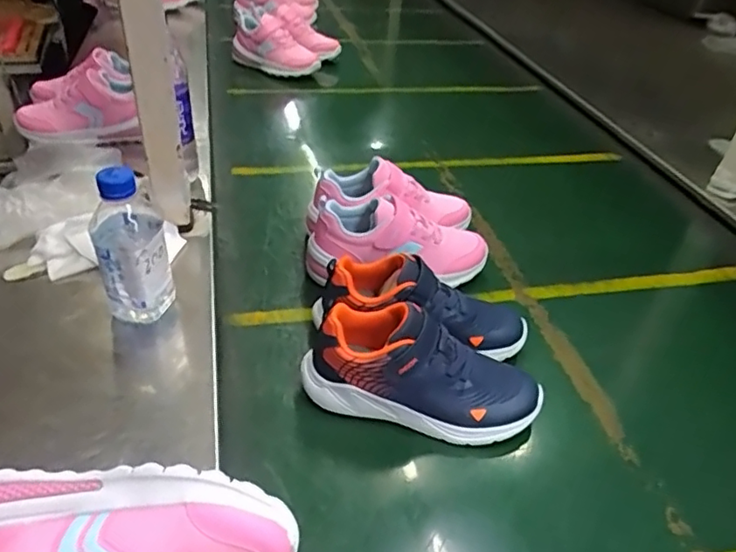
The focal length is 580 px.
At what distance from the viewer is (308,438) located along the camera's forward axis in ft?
1.77

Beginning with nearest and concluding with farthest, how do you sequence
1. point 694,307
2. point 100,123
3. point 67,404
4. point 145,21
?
point 67,404, point 145,21, point 694,307, point 100,123

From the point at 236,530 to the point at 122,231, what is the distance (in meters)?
0.35

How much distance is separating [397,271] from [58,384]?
349 millimetres

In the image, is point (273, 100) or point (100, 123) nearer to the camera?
point (100, 123)

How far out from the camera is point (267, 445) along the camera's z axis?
20.46 inches

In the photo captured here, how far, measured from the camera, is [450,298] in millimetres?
608

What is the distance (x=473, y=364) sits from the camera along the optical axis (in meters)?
0.56

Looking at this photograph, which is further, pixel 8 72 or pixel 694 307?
pixel 8 72

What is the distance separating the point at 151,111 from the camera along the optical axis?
0.64 meters

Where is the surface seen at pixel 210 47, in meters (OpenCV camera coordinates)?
(-0.379, -0.550, 1.388)

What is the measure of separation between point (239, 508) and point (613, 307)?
21.40 inches

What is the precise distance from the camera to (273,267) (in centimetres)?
75.1

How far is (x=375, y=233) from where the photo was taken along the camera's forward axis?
68.2cm

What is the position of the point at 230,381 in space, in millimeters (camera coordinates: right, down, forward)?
(-137, 105, 576)

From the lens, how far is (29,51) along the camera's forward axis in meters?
1.83

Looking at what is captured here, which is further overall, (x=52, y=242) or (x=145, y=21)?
(x=52, y=242)

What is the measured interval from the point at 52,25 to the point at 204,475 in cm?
218.9

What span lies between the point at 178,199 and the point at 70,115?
0.32m

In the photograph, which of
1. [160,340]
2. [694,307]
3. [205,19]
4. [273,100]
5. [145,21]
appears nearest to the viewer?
[145,21]

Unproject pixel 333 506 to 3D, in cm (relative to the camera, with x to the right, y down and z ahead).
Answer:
(-2.9, 19.4, 48.7)

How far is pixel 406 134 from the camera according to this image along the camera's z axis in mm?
1281

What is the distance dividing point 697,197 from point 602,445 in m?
0.47
